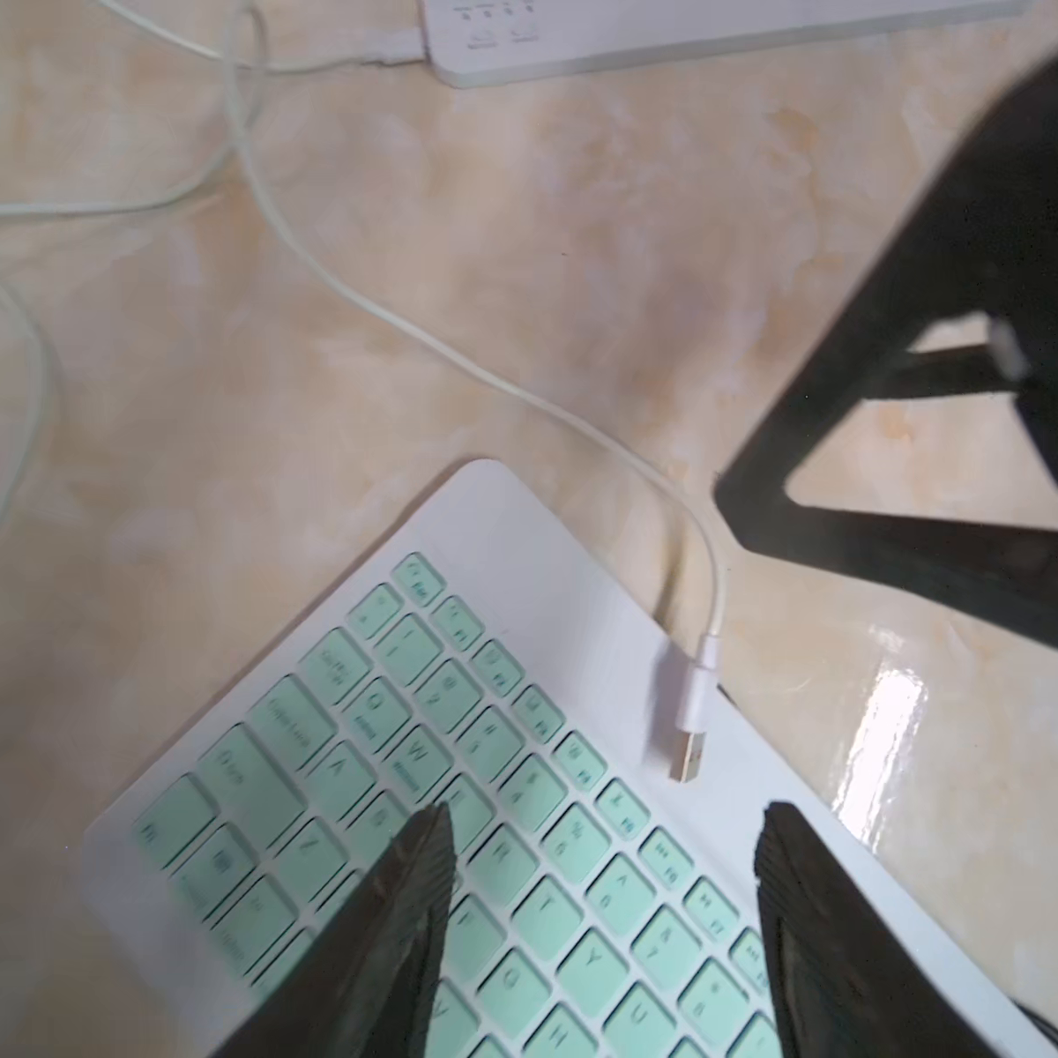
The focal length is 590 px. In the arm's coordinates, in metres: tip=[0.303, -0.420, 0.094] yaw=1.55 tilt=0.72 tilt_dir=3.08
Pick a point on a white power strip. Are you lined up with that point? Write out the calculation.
White power strip: at (493, 41)
Going straight down, the gripper lands at: (588, 772)
Gap right in the picture ~ -0.035 m
Gap up in the picture ~ 0.234 m
Picture right, in the arm's axes = (cos(yaw), sin(yaw)) = (cos(1.55), sin(1.55)) = (0.021, 1.000)
Picture up, in the arm's axes = (-sin(yaw), cos(yaw)) = (-1.000, 0.021)
Move = gap right * picture right + gap up * picture up = -0.035 * (0.021, 1.000) + 0.234 * (-1.000, 0.021) = (-0.235, -0.030) m
New position = tip + move = (0.303, -0.420) + (-0.235, -0.030) = (0.068, -0.450) m
Length of the move = sqrt((-0.235)**2 + (-0.030)**2) = 0.237 m
Lined up (within 0.02 m)? 0.237 >= 0.02, so no
